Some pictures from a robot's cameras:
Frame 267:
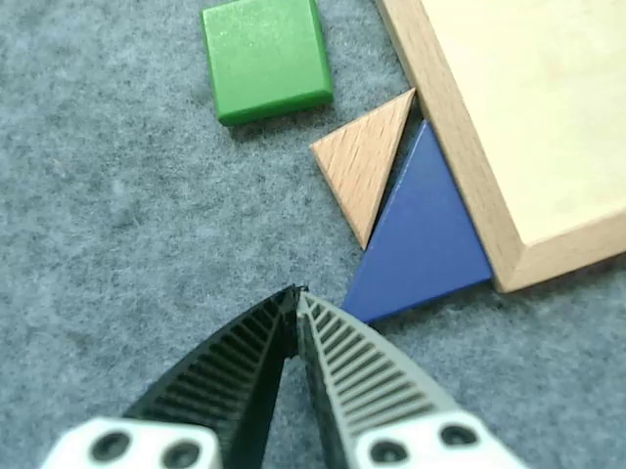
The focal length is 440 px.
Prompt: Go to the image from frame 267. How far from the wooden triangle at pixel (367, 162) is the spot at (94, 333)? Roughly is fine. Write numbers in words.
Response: Ten centimetres.

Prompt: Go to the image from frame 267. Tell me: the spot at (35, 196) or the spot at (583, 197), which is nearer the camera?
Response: The spot at (583, 197).

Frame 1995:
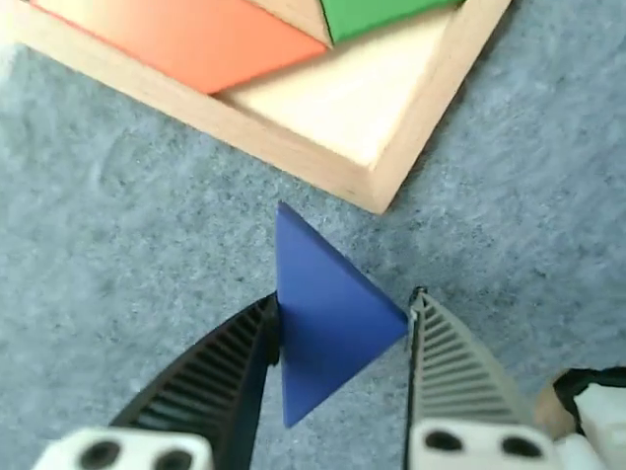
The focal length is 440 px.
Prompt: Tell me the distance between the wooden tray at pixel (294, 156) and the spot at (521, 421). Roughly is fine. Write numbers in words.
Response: Nine centimetres.

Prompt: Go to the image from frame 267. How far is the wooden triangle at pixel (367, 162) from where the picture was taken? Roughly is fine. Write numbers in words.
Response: Twelve centimetres.

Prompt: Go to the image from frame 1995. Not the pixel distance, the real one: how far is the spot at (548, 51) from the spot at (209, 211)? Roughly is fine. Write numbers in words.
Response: Eleven centimetres.

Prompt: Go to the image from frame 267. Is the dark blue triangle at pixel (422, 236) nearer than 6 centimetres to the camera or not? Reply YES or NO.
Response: NO.

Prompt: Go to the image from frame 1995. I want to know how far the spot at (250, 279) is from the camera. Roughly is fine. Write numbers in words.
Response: Fifteen centimetres.

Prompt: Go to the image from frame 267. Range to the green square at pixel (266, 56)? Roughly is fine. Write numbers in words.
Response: Thirteen centimetres.

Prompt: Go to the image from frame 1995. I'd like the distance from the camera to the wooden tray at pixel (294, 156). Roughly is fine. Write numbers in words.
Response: Thirteen centimetres.

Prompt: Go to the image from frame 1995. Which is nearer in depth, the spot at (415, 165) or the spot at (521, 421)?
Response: The spot at (521, 421).

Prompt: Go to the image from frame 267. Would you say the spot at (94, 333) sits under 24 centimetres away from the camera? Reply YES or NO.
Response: YES.

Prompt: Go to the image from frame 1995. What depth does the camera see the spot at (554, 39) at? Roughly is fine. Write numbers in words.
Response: Twelve centimetres.

